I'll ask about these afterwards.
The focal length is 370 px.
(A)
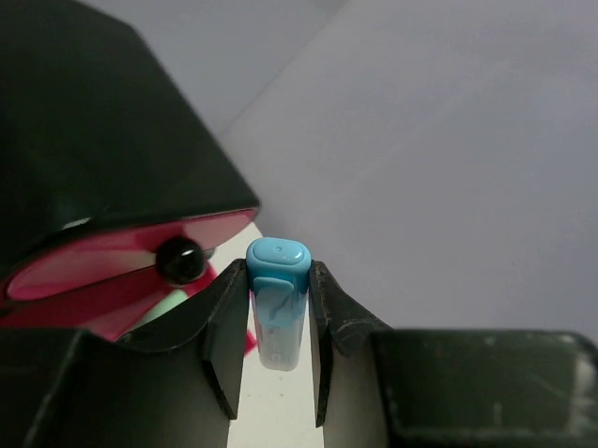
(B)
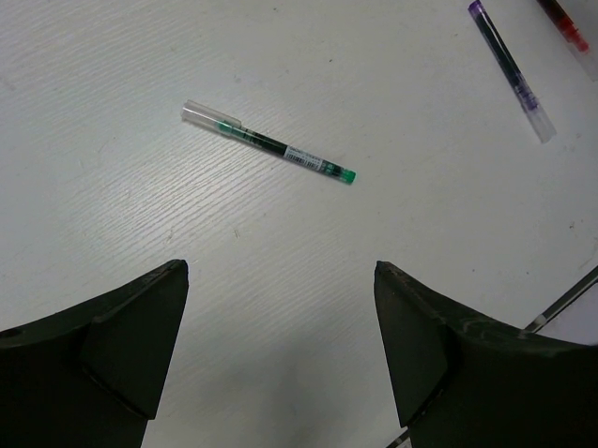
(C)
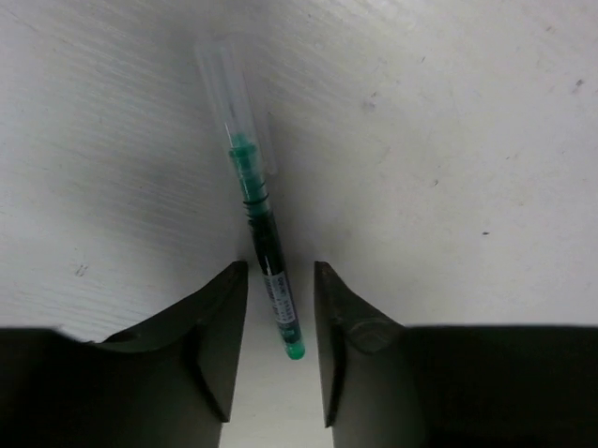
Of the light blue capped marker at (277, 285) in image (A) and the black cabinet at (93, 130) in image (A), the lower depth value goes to the light blue capped marker.
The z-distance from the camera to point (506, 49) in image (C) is 11.3cm.
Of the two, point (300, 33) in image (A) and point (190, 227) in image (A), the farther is point (300, 33) in image (A).
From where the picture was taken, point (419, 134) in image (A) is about 57.7cm away.
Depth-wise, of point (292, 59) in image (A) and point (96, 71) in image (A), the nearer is point (96, 71) in image (A).
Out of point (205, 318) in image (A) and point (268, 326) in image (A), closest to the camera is point (205, 318) in image (A).
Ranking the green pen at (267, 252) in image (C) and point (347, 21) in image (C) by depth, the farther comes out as the green pen at (267, 252) in image (C).
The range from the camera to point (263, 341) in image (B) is 27.3cm.
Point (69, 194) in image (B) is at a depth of 25.8cm.
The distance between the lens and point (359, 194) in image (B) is 29.9cm.
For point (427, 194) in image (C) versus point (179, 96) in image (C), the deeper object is point (427, 194) in image (C).
